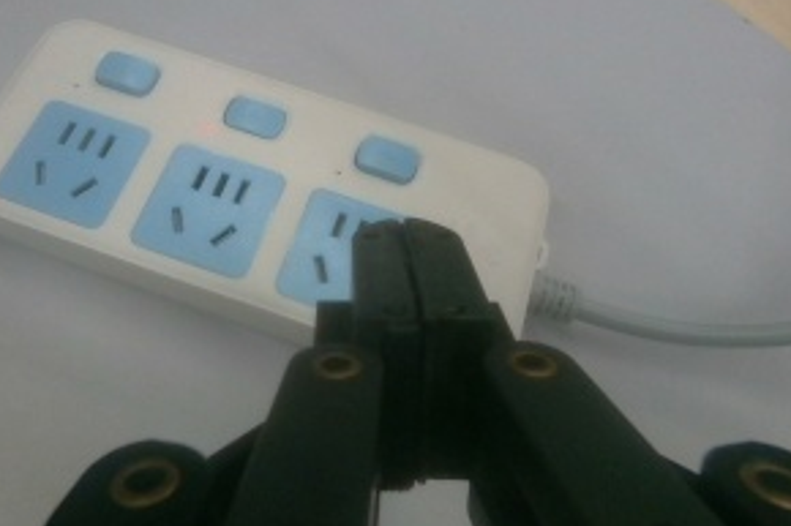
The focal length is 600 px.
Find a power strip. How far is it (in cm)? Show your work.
Location: (170, 167)
Endpoints: (216, 311), (291, 86)
Span in pixels = √((291 - 216)² + (311 - 86)²) = 237 px
Actual span ≈ 7.3 cm
Distance = focal length × actual span / span in pixels = 600 × 7.3 / 237 = 18.5 cm
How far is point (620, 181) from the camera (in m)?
0.218
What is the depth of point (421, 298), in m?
0.083
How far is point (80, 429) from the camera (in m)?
0.170
